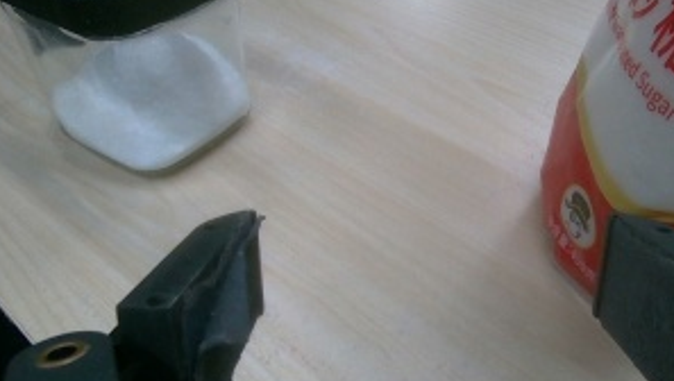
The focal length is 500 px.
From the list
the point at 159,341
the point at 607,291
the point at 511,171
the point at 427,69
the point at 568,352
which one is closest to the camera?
the point at 159,341

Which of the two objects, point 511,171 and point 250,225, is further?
point 511,171

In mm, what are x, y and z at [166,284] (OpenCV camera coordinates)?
(-24, 13, 72)

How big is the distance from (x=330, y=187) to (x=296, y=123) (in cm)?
5.0

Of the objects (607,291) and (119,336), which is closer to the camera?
(119,336)

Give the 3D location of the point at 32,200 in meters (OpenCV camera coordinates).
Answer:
(-0.126, 0.004, 0.217)

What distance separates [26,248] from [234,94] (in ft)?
0.351

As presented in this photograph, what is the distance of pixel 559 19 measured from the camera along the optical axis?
362mm

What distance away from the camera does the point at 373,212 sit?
0.215 meters

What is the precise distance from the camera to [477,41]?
1.086 feet

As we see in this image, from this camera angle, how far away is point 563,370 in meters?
0.163

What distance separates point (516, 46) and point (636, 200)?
8.53 inches

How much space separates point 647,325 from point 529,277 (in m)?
0.114

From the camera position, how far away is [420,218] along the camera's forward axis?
213 mm

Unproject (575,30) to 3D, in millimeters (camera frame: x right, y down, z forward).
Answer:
(176, -119, 353)

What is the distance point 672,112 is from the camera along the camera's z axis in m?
0.123

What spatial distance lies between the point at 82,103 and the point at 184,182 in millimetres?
51

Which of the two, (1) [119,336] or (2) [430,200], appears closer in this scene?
(1) [119,336]

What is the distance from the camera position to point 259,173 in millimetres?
231

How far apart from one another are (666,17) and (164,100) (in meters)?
0.184

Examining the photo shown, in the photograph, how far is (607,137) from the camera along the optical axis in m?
0.148

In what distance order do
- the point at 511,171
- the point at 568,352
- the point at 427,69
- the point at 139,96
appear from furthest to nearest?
the point at 427,69 → the point at 511,171 → the point at 139,96 → the point at 568,352

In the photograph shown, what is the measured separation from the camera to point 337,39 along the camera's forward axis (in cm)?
32.5
